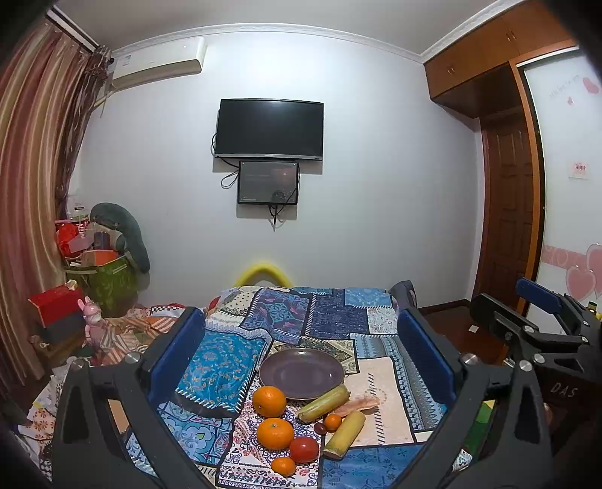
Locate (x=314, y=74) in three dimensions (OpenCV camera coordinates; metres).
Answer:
(0.097, -1.290, 1.435)

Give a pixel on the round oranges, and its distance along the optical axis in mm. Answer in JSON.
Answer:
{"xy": [269, 401], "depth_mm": 342}

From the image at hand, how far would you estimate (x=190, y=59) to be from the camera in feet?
3.70

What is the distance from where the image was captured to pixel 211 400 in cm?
36.4

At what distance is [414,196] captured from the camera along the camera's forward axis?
1705mm

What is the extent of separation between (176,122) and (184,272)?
110.7 centimetres

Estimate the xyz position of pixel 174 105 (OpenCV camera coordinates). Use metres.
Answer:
(-0.952, -1.027, 1.313)

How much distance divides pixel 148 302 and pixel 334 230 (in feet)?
5.13

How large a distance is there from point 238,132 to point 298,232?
801 mm

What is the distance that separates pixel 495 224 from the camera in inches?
65.14

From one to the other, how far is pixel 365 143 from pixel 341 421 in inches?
66.71

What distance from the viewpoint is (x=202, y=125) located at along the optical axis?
4.536 ft

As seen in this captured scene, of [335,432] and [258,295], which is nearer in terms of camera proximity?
[335,432]

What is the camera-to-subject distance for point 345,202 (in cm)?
162.2

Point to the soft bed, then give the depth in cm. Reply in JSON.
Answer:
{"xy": [331, 312], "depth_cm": 79.6}

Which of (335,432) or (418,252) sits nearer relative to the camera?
(335,432)

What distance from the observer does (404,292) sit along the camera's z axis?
159.1 centimetres

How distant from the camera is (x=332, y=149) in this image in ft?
5.08

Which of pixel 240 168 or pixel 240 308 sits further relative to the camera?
pixel 240 168
